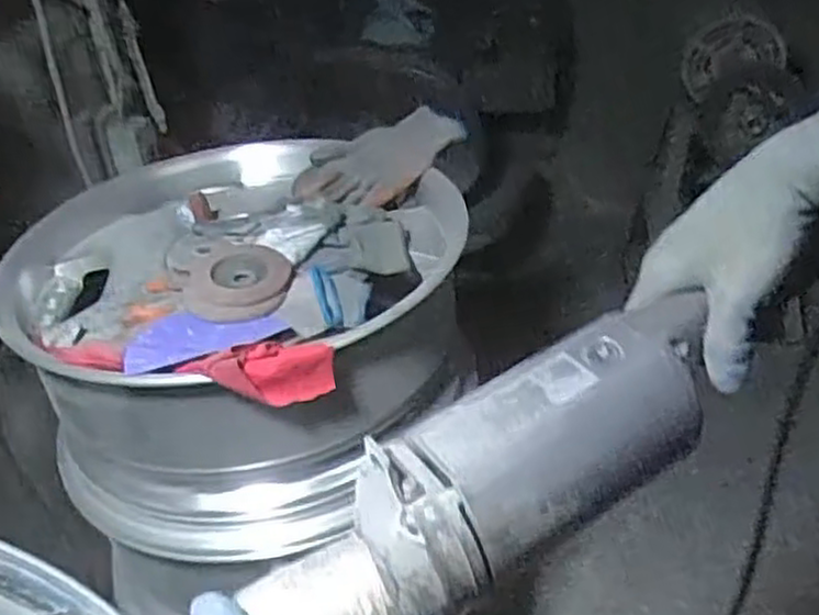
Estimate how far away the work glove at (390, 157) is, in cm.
102.9
